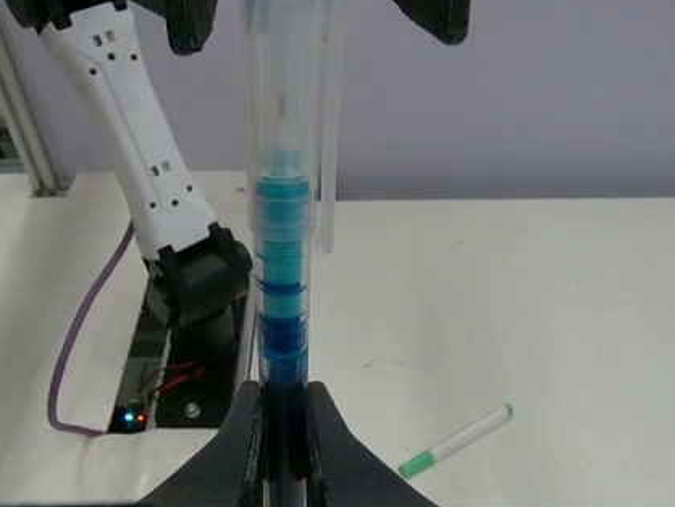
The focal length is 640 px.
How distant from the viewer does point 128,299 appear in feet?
2.245

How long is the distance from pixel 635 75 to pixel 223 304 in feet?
1.779

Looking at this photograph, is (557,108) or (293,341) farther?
(557,108)

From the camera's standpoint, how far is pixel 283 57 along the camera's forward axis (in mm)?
89

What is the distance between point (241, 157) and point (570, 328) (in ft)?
1.475

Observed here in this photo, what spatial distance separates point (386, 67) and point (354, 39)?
0.163ft

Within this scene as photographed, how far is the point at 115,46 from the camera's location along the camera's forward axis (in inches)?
18.92

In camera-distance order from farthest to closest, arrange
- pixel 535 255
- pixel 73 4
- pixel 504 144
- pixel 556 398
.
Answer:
1. pixel 504 144
2. pixel 535 255
3. pixel 556 398
4. pixel 73 4

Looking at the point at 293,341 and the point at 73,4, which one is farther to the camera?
the point at 73,4

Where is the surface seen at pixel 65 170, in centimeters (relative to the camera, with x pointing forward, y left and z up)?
(83.5, 36.4, 11.1)

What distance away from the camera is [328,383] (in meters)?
0.608

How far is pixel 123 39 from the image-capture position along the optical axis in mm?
483

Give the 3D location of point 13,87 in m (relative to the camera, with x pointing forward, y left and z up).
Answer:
(0.733, 0.380, 0.194)

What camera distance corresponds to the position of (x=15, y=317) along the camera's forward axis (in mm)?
664

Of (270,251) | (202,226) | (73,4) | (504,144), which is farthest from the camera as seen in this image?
(504,144)

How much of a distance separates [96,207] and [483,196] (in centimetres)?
50.8

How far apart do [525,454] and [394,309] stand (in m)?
0.201

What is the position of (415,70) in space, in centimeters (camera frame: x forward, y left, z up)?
(75.1, -8.8, 20.8)

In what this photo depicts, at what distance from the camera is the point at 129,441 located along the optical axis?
0.553 metres

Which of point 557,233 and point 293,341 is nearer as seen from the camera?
point 293,341

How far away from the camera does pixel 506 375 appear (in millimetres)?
616

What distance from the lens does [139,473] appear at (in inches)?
20.87

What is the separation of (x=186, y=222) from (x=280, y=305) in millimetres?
431
